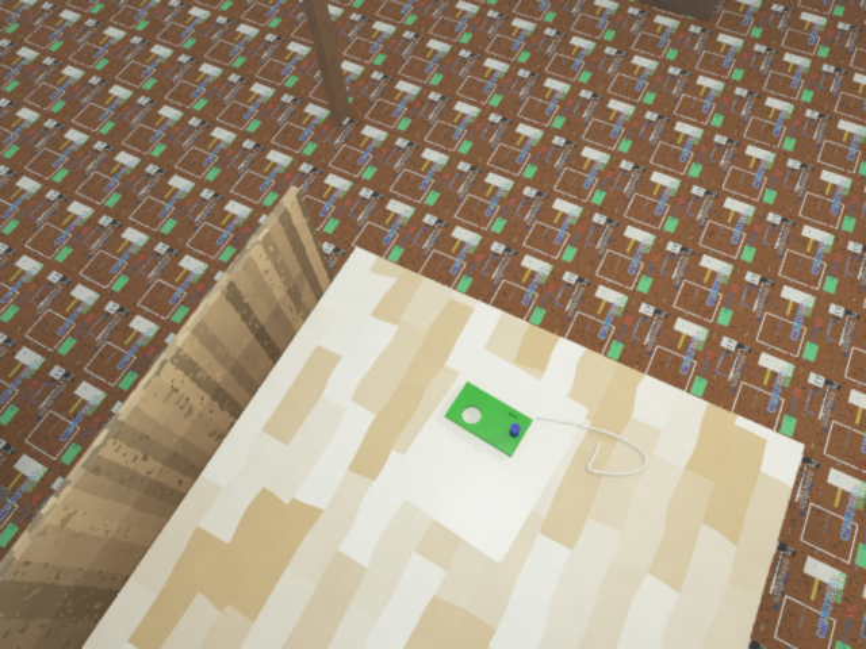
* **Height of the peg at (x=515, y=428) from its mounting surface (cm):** 2.9
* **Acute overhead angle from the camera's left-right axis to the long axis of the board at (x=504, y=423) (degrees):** 33
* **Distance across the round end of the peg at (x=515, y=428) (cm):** 1.8
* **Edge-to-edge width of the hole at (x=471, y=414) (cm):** 3.4
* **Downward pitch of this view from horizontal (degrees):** 64
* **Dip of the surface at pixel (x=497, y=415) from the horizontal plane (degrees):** 0
